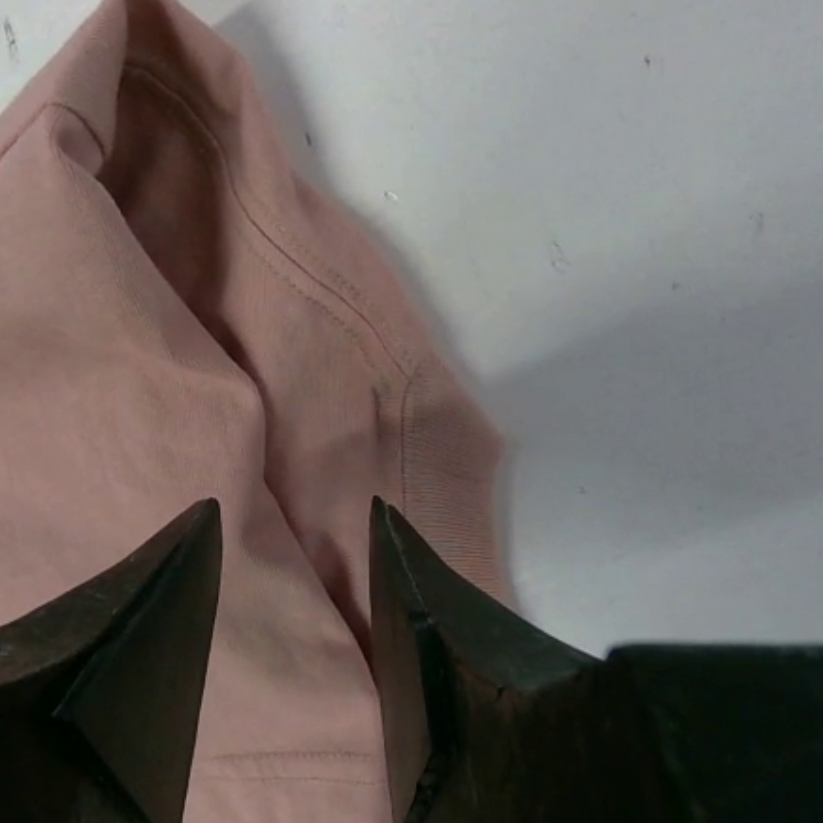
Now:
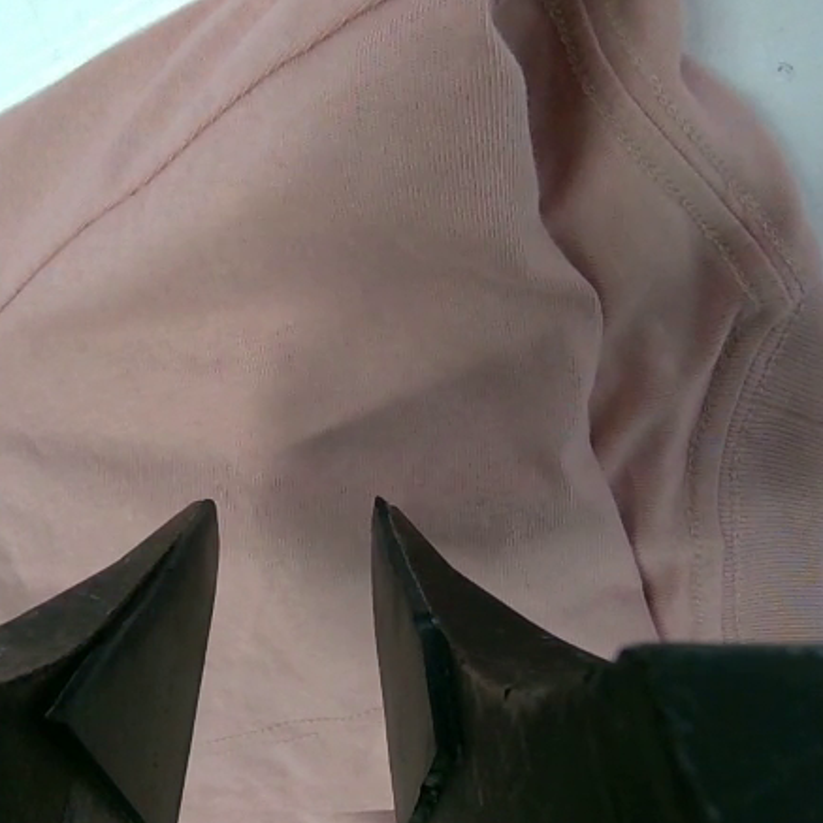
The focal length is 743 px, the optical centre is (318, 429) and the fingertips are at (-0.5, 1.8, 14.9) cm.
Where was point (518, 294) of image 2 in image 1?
[189, 385]
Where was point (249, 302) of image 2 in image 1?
out of view
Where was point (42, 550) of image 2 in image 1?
out of view
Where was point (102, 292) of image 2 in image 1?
out of view
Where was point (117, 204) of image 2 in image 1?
out of view
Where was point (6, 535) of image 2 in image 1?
out of view
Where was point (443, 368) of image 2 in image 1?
[152, 452]
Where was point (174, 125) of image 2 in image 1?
out of view
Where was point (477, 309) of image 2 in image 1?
[164, 399]
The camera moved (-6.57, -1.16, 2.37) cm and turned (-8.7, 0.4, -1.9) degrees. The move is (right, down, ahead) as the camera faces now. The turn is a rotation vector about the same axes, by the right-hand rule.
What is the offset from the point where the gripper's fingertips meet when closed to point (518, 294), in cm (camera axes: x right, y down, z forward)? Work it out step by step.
Same point in image 1: (189, 385)
Lens distortion: small
Corrected for the turn = (189, 385) rotated by (8.7, -0.4, 1.9) degrees = (184, 265)
Parallax in x = 184 - 518 = -334 px
Pixels from centre = 184 - 318 = -134 px
Depth = (focal length * move right - pixels from centre * move ahead) / parallax = (743 * (-6.57) - (-134) * 2.37) / (-334) = (-4881.51 - (-317.58)) / (-334) = -4563.93 / (-334) = 13.7 cm
Right of the camera = (x - centre x) * depth / focal length = (518 - 318) * 13.7 / 743 = 3.7 cm
Down from the camera = (y - centre y) * depth / focal length = (294 - 429) * 13.7 / 743 = -2.5 cm
From the fingertips = (right, down, depth) - fingertips = (3.7, -2.5, 13.7) - (-0.5, 1.8, 14.9) = (4.2, -4.3, -1.2) cm
Is that point where the fingertips would close? no
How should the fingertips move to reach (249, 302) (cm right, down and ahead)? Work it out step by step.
Same point in image 1: out of view, so can't triangulate
Estimated depth ≈ 15.4 cm
Right of the camera = (x - centre x) * depth / focal length = (249 - 318) * 15.4 / 743 = -1.4 cm
Down from the camera = (y - centre y) * depth / focal length = (302 - 429) * 15.4 / 743 = -2.6 cm
From the fingertips = (right, down, depth) - fingertips = (-1.4, -2.6, 15.4) - (-0.5, 1.8, 14.9) = (-0.9, -4.4, 0.5) cm
Is that point where the fingertips would close? no
